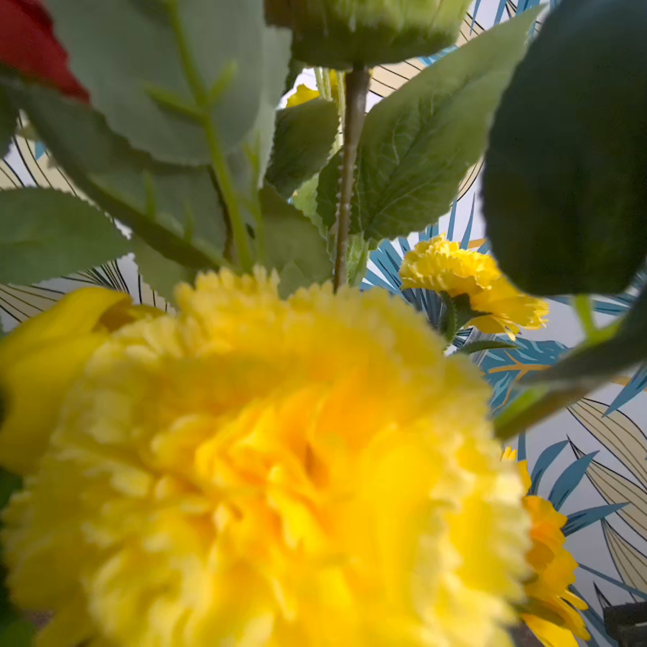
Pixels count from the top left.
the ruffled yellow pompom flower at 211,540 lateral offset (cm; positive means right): -1.2
